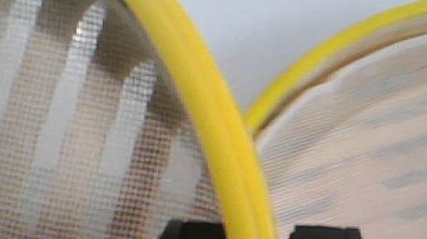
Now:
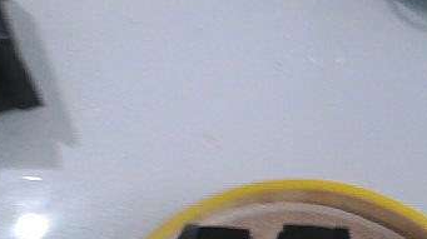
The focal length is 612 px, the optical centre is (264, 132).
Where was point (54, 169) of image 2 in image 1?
out of view
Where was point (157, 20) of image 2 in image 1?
out of view
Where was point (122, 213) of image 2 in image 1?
out of view
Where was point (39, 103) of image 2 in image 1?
out of view
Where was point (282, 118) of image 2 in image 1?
out of view
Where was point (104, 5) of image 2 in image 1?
out of view
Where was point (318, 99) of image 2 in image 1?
out of view
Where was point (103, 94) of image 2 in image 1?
out of view
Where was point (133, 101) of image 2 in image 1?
out of view
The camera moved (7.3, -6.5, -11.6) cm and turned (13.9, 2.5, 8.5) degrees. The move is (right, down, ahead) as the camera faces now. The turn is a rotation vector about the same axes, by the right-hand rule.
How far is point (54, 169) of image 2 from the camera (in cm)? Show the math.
In image 1: out of view, so can't triangulate
Estimated depth ≈ 44.0 cm
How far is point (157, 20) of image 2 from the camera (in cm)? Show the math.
In image 1: out of view, so can't triangulate
Estimated depth ≈ 51.1 cm
